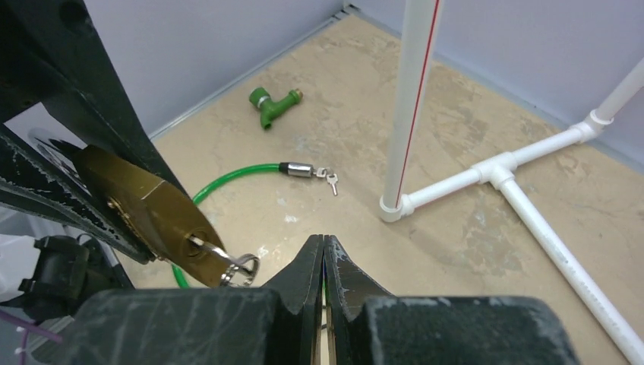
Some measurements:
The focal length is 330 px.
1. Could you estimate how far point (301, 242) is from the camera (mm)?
Around 515 mm.
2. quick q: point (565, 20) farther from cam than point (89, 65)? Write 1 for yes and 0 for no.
1
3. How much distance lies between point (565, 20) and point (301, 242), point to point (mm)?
Around 528 mm.
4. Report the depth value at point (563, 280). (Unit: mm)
Around 452 mm.
